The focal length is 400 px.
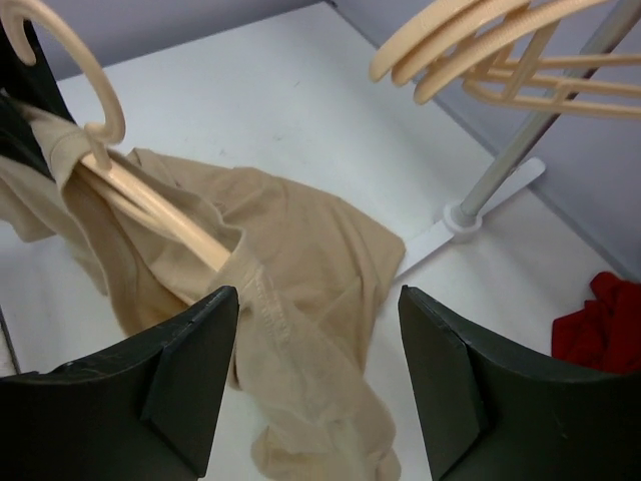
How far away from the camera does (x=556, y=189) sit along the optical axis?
0.606 m

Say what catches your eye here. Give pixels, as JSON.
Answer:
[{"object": "hanger", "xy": [150, 205]}, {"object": "hook", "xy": [90, 70]}]

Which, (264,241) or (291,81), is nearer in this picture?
(264,241)

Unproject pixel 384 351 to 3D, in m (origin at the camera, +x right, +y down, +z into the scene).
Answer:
(0.079, 0.131, 0.462)

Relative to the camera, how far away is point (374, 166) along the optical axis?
0.605 m

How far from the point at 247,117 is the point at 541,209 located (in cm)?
47.7

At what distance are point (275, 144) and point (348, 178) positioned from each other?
0.125m

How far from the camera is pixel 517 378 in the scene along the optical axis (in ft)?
0.206

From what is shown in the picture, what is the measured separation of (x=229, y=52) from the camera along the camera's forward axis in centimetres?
71.2

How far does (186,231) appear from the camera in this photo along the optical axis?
21.0 centimetres

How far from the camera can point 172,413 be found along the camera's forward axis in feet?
0.281

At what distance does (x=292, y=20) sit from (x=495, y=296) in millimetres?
638

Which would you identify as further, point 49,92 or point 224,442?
point 224,442

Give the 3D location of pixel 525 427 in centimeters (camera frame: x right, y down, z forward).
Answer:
(3.2, 2.9, 6.0)

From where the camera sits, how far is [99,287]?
466mm

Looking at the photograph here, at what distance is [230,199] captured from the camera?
512mm

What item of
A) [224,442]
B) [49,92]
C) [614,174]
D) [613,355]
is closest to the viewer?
[49,92]

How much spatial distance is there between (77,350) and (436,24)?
0.463 m
